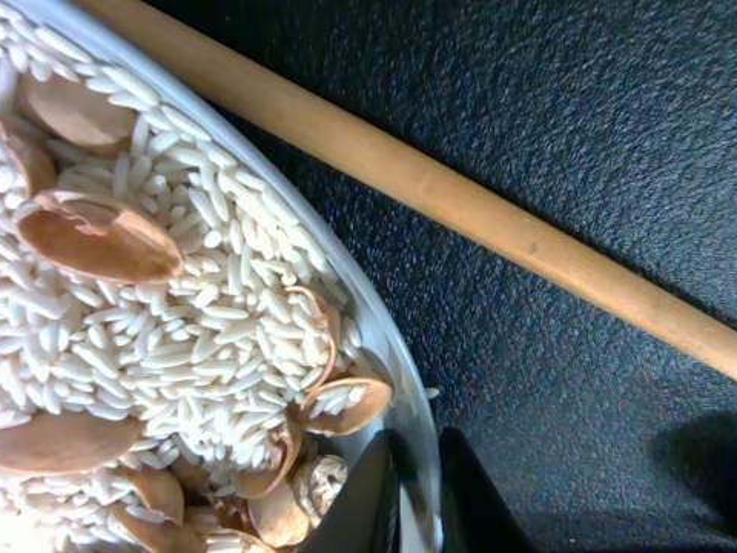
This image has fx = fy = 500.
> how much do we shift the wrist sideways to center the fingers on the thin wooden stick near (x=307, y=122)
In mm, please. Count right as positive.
-16
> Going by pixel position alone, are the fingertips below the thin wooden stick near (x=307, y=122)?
yes
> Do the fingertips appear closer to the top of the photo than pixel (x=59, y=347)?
no
